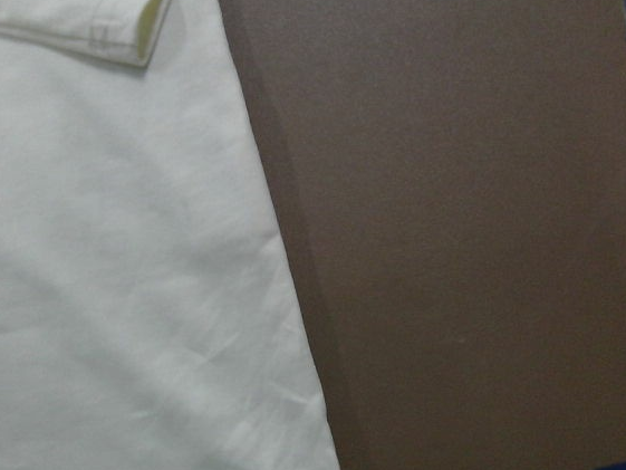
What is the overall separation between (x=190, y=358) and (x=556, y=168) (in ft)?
0.46

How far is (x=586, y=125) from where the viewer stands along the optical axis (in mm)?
177

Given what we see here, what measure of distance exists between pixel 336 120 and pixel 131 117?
7.4 cm

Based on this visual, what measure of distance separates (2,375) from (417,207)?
0.16 m

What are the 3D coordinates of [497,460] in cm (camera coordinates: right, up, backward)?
(6.0, -7.4, -17.2)

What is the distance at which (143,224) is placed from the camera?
18.2 centimetres

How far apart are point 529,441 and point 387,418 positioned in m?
0.05

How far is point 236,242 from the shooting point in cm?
17.8

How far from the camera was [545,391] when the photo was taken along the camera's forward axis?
0.566ft

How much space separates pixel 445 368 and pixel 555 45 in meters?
0.12

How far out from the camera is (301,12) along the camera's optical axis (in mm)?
185

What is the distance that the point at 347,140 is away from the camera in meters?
0.18

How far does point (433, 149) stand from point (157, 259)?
0.10m

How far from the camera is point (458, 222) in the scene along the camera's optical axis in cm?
17.7

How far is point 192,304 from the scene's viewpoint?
0.18 metres

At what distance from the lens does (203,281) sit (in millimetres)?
179

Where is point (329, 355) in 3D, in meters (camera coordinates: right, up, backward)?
(0.006, -0.041, -0.177)

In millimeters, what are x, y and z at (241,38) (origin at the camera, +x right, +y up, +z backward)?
(-26, 71, -185)
